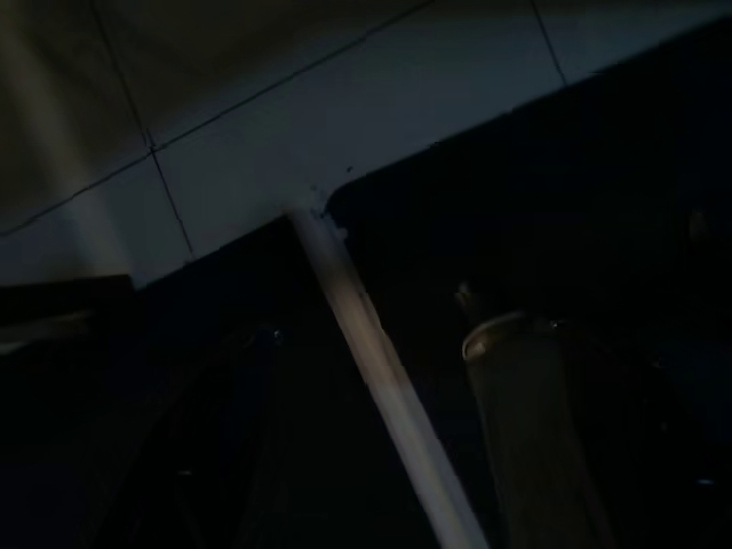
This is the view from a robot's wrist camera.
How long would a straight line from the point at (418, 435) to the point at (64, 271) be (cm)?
64.9
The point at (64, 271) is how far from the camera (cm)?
79.0
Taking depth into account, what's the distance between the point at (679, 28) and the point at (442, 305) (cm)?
44.7
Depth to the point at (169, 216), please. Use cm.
73.5
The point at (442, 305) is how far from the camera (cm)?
65.1
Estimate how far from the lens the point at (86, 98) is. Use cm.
76.3
